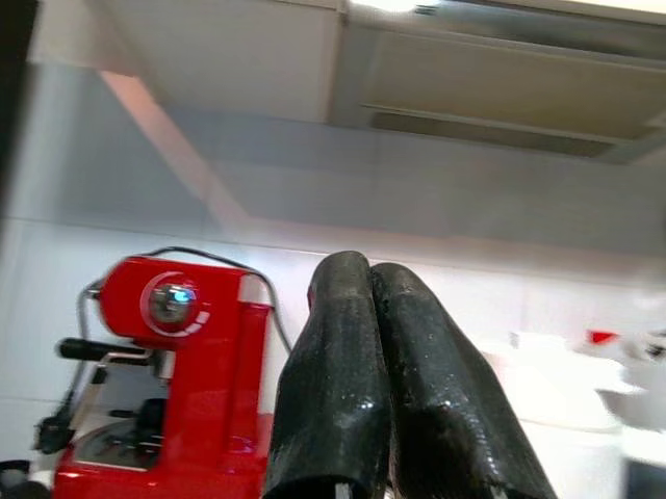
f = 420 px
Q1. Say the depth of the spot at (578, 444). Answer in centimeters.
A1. about 47.3 centimeters

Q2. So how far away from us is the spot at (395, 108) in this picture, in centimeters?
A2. about 71.5 centimeters

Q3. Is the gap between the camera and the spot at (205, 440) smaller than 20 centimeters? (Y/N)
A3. N

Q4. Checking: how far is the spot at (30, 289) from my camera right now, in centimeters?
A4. about 69.9 centimeters

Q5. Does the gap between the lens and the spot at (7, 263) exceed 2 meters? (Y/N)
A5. N

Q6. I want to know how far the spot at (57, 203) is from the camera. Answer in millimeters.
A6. about 740 millimeters

